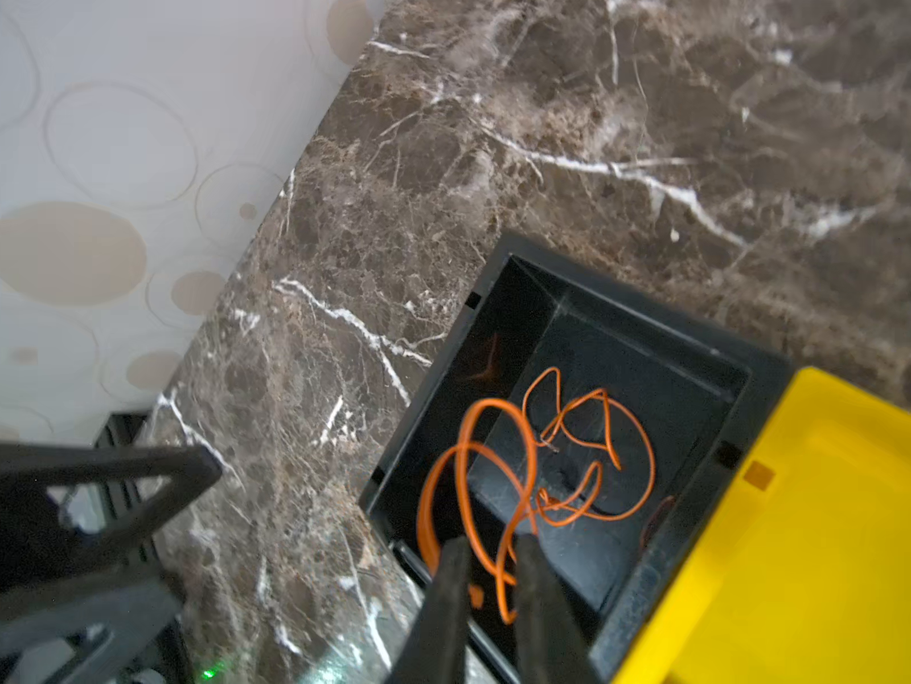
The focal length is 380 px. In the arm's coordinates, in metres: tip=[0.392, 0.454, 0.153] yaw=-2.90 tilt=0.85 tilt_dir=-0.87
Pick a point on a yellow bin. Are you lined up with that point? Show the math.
Yellow bin: pixel (863, 564)
Where the gripper would land if lowered vertically: (597, 498)
Offset right in the image ≈ 0.106 m
Offset up in the image ≈ -0.020 m
Image right, in the arm's axes = (cos(yaw), sin(yaw)) = (cos(-2.90), sin(-2.90)) = (-0.971, -0.239)
Image up, in the arm's axes = (-sin(yaw), cos(yaw)) = (0.239, -0.971)
Move = offset right × image right + offset up × image up = 0.106 × (-0.971, -0.239) + (-0.020) × (0.239, -0.971) = (-0.108, -0.006) m
New position = tip + move = (0.392, 0.454) + (-0.108, -0.006) = (0.284, 0.448) m
Length of the move = √((-0.108)² + (-0.006)²) = 0.108 m
Lined up (within 0.02 m)? 0.108 ≥ 0.02, so no
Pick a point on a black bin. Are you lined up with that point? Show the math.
Black bin: pixel (544, 314)
Where the gripper would land if lowered vertically: (597, 498)
Offset right in the image ≈ -0.020 m
Offset up in the image ≈ 0.097 m
Image right, in the arm's axes = (cos(yaw), sin(yaw)) = (cos(-2.90), sin(-2.90)) = (-0.971, -0.239)
Image up, in the arm's axes = (-sin(yaw), cos(yaw)) = (0.239, -0.971)
Move = offset right × image right + offset up × image up = -0.020 × (-0.971, -0.239) + 0.097 × (0.239, -0.971) = (0.043, -0.089) m
New position = tip + move = (0.392, 0.454) + (0.043, -0.089) = (0.435, 0.365) m
Length of the move = √(0.043² + (-0.089)²) = 0.099 m
Lined up (within 0.02 m)? 0.099 ≥ 0.02, so no
